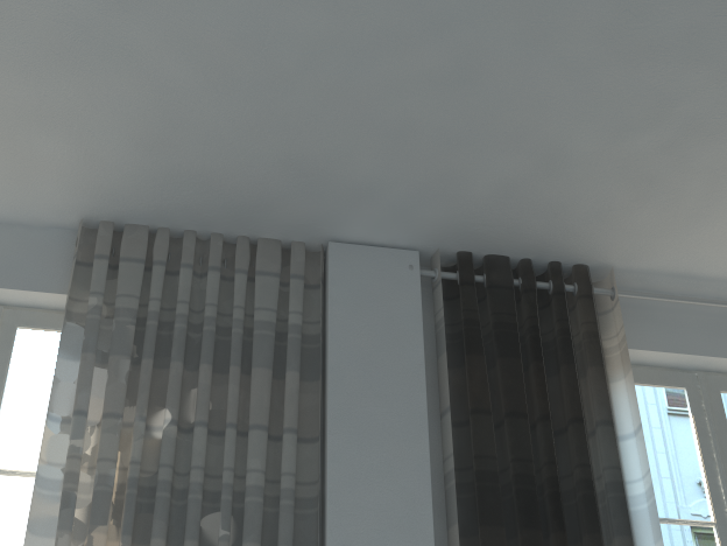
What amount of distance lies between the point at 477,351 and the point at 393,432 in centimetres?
50

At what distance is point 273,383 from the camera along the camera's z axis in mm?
3861

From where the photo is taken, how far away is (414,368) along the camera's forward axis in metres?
3.91

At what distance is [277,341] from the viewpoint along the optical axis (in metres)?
3.98

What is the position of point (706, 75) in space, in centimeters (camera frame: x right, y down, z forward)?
(114, -66, 352)

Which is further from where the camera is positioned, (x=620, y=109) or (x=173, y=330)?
(x=173, y=330)

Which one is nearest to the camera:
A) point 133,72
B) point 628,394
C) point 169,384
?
point 133,72

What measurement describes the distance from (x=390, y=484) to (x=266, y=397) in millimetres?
554

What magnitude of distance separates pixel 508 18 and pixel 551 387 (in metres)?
1.52

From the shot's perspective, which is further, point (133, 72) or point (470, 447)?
point (470, 447)

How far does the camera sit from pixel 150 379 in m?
3.71

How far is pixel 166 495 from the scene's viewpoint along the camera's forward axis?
11.3 feet

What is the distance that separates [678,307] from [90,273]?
248cm

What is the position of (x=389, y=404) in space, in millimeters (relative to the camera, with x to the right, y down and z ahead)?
(96, 484, 3800)

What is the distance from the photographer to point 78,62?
11.2 ft

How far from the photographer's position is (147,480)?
3.54m

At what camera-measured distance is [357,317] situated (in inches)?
157

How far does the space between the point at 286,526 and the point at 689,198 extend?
1.98 meters

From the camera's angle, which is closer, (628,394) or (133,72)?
(133,72)

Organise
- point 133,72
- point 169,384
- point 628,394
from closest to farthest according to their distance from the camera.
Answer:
point 133,72
point 169,384
point 628,394

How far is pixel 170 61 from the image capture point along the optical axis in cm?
342

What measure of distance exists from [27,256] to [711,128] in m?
2.60

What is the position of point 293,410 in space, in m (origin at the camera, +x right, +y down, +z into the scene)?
(-0.26, 0.50, 3.74)
